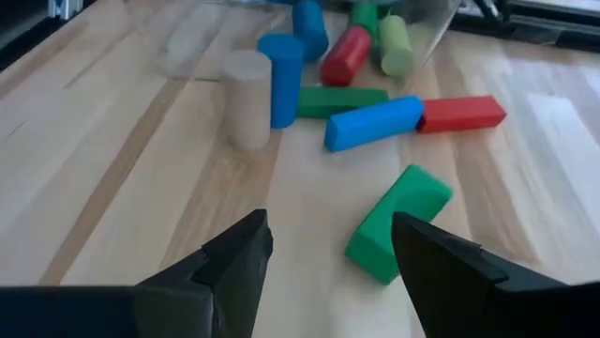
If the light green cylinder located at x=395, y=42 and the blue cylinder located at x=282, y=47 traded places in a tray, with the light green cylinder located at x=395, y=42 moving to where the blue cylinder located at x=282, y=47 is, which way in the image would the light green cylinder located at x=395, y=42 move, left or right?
left
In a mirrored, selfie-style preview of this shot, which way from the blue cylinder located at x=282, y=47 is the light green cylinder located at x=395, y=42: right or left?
left
